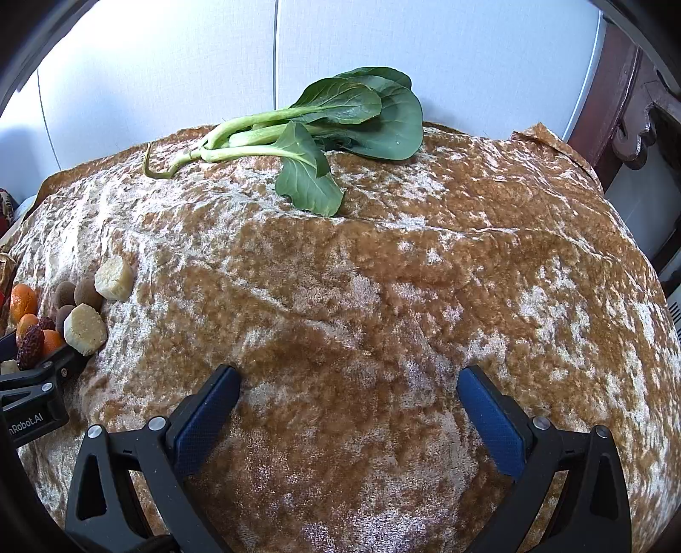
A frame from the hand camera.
Depth comparison of the surface at 428,266 and the surface at 360,483: the farther is the surface at 428,266.
The surface at 146,204 sits 0.15 m from the camera.
Going straight from the surface at 238,428 to the surface at 444,267 covers 0.11 m.
The direct distance between the surface at 146,204 and the surface at 312,195 works out to 0.14 m.
As far as I can tell, the surface at 444,267 is 0.12 m from the camera.
Between the surface at 238,428 and the surface at 312,195, the one more in the foreground is the surface at 238,428.
The depth of the surface at 186,344 is 0.10 m.
